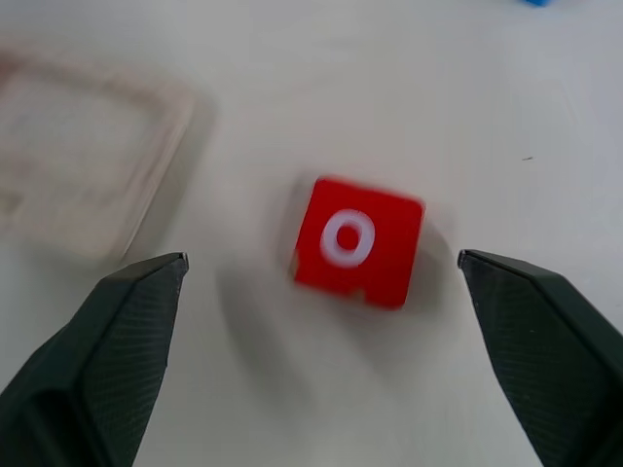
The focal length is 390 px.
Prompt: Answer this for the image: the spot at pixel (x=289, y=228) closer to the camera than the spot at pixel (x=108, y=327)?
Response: nope

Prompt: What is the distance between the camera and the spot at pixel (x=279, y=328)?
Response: 124 mm

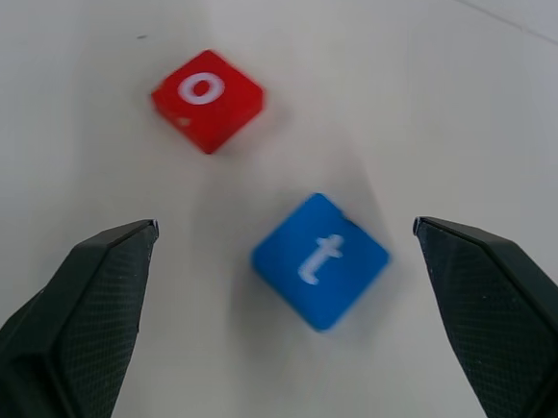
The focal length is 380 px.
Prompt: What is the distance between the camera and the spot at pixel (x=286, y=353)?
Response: 116 mm

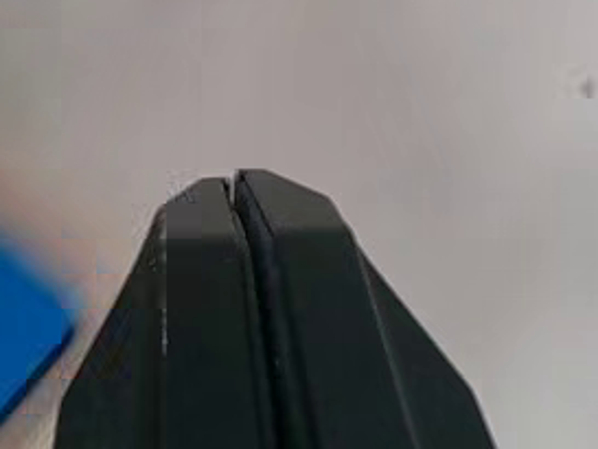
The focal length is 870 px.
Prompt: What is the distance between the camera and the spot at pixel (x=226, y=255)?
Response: 75 mm

